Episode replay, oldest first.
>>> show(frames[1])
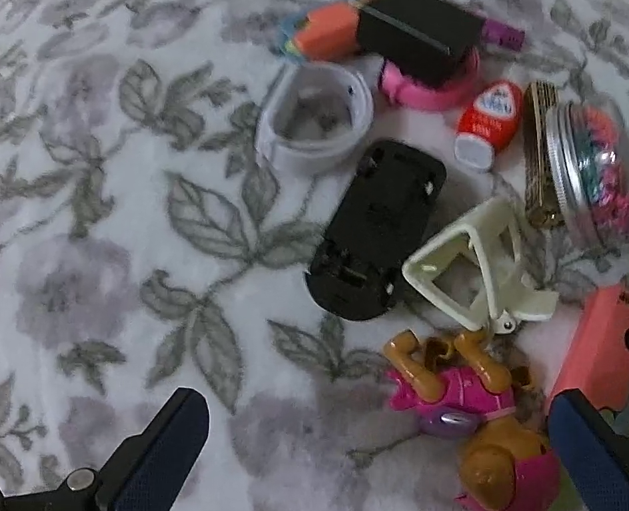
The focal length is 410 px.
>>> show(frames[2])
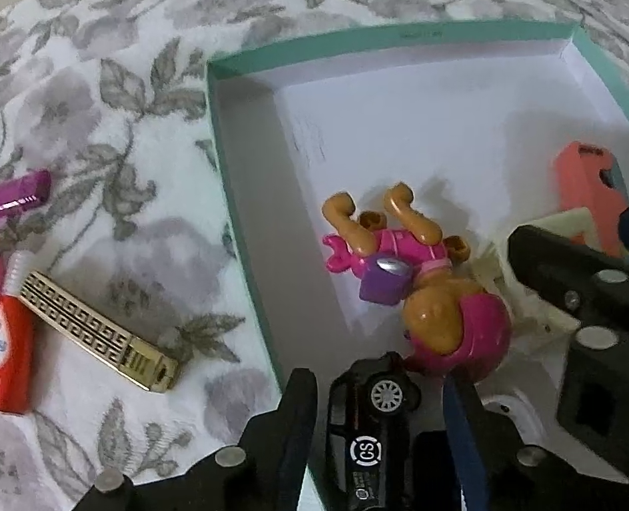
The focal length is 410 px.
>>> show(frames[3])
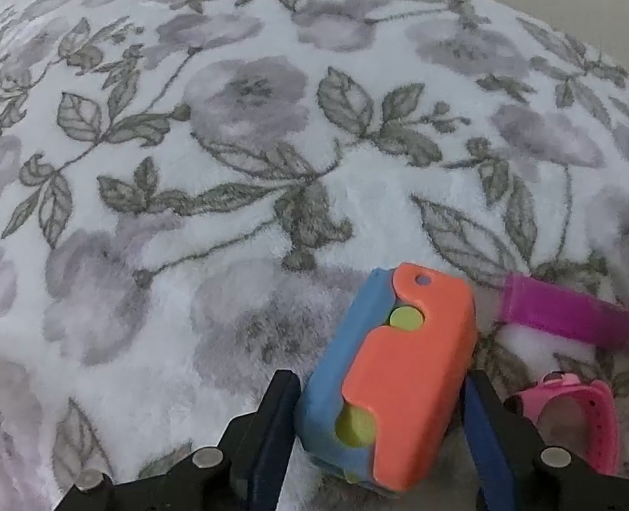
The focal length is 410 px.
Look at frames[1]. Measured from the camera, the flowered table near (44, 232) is 17.9 centimetres away.
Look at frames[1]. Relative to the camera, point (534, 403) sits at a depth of 14.2 centimetres.
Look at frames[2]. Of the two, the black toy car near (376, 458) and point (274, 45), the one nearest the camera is the black toy car near (376, 458).
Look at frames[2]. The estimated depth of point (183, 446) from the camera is 14.4 centimetres.
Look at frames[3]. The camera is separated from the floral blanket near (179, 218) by 15.9 centimetres.
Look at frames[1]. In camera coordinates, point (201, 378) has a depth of 15.3 centimetres.
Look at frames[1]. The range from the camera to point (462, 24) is 16.0 centimetres.
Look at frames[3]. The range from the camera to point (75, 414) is 12.3 centimetres.
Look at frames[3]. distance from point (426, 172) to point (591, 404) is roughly 11.7 centimetres
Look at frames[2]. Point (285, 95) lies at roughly 19.8 centimetres from the camera.
